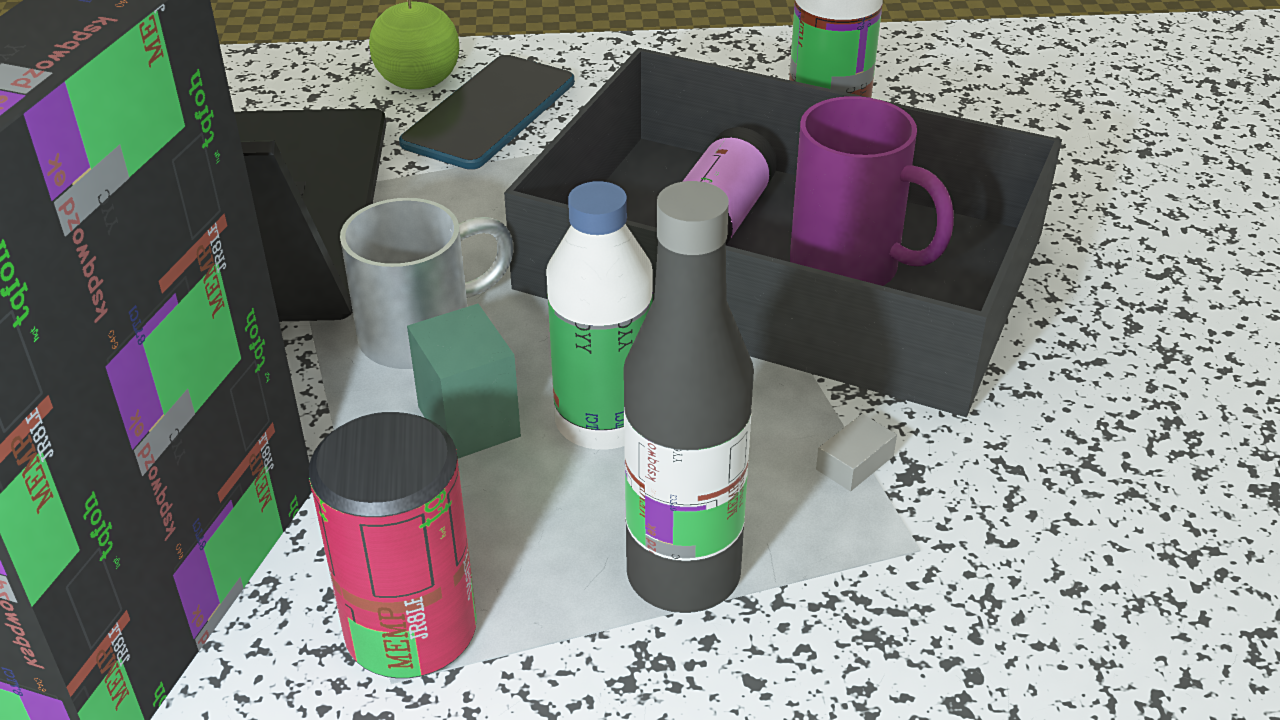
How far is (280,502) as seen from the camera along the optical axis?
2.505ft

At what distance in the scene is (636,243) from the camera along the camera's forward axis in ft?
2.505

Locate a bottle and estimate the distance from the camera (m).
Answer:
(687,415), 0.642 m

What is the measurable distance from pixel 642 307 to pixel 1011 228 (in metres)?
0.332

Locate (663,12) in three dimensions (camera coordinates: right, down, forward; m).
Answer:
(0.041, -0.605, 2.511)

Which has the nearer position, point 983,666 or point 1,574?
point 1,574

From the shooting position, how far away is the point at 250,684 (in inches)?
27.55

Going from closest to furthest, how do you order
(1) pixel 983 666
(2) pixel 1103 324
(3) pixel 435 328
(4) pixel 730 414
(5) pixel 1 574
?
(5) pixel 1 574
(4) pixel 730 414
(1) pixel 983 666
(3) pixel 435 328
(2) pixel 1103 324

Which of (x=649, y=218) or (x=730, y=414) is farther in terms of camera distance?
(x=649, y=218)

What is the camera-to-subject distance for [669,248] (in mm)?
605

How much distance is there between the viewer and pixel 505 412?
2.664ft

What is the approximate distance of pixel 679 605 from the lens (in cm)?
72.7

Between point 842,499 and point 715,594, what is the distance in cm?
10.5

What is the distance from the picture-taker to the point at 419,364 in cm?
81.0

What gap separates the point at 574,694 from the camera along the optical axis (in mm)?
695

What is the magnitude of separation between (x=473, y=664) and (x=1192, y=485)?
0.407 m

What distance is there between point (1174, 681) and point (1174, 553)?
0.281ft

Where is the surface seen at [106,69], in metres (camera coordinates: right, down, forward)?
(-0.204, -0.111, 0.552)
